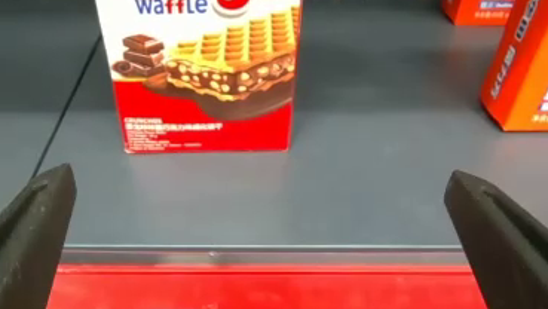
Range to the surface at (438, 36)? 17.1 inches
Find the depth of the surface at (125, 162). 11.0 inches
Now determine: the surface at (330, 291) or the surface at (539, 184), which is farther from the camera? The surface at (539, 184)
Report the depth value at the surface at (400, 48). 16.3 inches
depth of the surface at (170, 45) 10.1 inches
